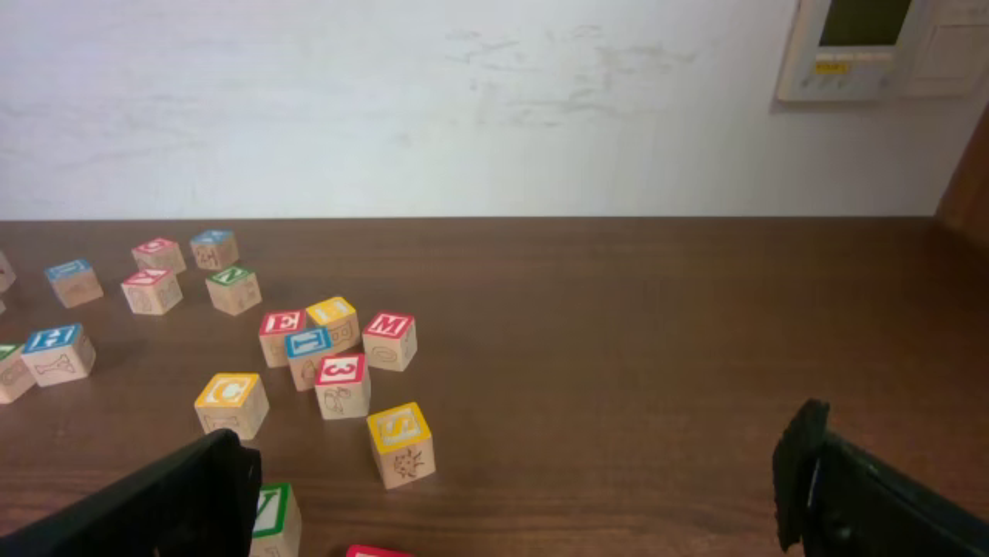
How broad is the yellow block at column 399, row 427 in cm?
Something like 3.0cm.

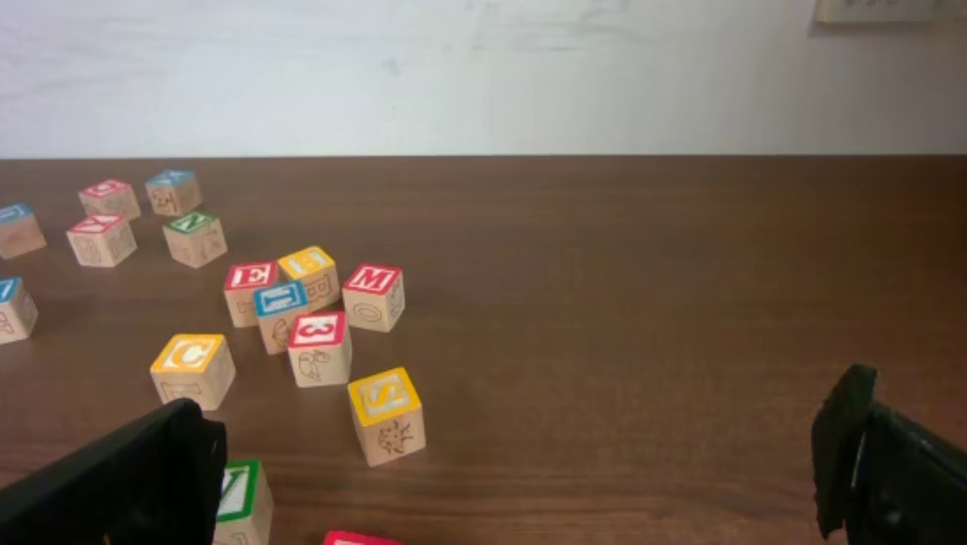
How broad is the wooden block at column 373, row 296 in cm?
Something like 3.9cm.

